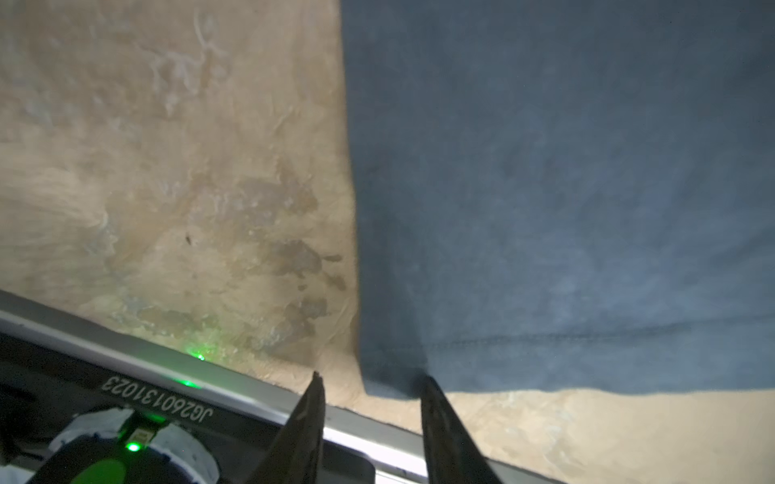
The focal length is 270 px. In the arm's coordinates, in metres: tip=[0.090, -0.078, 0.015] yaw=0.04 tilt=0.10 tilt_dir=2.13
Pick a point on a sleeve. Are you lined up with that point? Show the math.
Sleeve: at (545, 188)
Going straight down, the gripper lands at: (372, 369)
Offset right in the picture: about 0.049 m
Offset up in the picture: about 0.065 m
Picture right, in the arm's axes = (cos(yaw), sin(yaw)) = (cos(0.04), sin(0.04)) = (0.999, 0.040)
Picture up, in the arm's axes = (-sin(yaw), cos(yaw)) = (-0.040, 0.999)
Move = offset right * picture right + offset up * picture up = 0.049 * (0.999, 0.040) + 0.065 * (-0.040, 0.999) = (0.046, 0.067) m
Target = tip + move = (0.090, -0.078) + (0.046, 0.067) = (0.136, -0.011) m
Length of the move = sqrt(0.046^2 + 0.067^2) = 0.081 m
Lined up (within 0.02 m)? 0.081 >= 0.02, so no
